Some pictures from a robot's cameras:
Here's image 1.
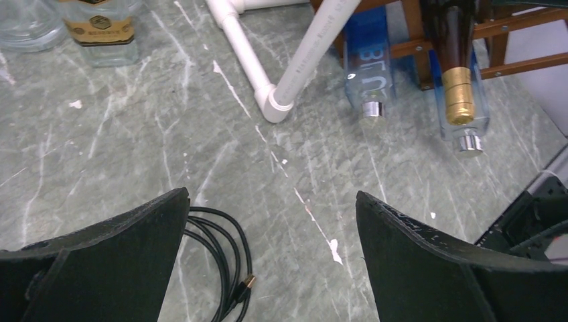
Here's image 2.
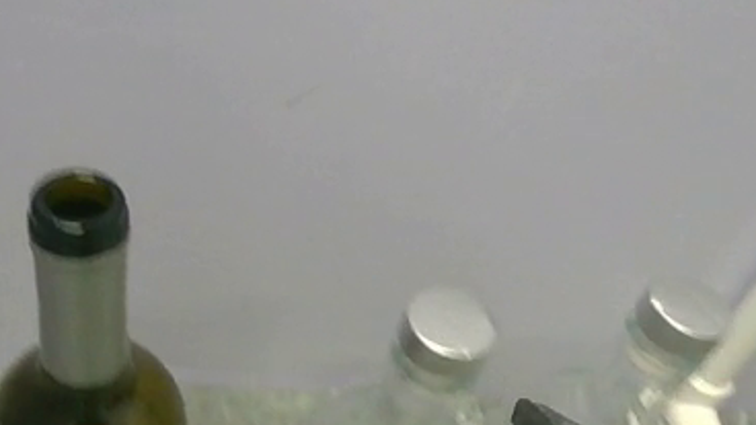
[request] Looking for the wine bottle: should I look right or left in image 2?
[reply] left
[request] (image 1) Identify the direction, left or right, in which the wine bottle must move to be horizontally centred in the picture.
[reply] left
